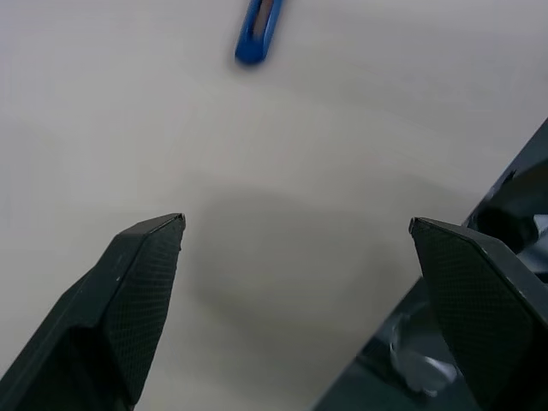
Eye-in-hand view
Taking the spot at x=448, y=241 as the closer one, how much farther is the blue cutter at x=259, y=30? I need it in mm. Leave out the unit.
=> 74
Estimate depth: the spot at x=276, y=72. I need it in mm. Leave out the unit.
=> 144
Distance of the spot at x=477, y=265 from the lens? I need it in mm. Leave out the unit.
=> 70
Which object, the spot at x=237, y=293 or the spot at x=446, y=234, has more distance to the camera?
=> spot at x=237, y=293
Say the depth of the spot at x=493, y=176. I need it in mm. Leave out the unit.
=> 120
Say how far the blue cutter at x=259, y=30 is from the spot at x=493, y=176. I need it in mm. Leave out the unit.
=> 115
Estimate the camera's range to the spot at x=236, y=298. I need it in mm. Leave out the unit.
=> 103
How far are the spot at x=477, y=265 and the spot at x=237, y=293 from each other? I need it in mm. Leave out the unit.
=> 65
